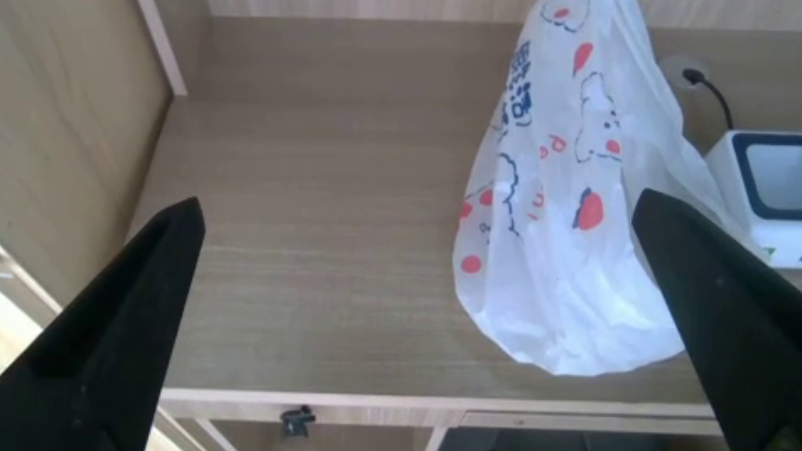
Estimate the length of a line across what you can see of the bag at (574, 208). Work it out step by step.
Physical size ≈ 26.4 cm
Opposite edges: (511, 62), (641, 363)
Size in the image = √((641 - 511)² + (363 - 62)²) = 328 px
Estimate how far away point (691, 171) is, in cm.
49.0
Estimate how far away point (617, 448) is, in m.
1.057
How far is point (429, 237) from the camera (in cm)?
49.7
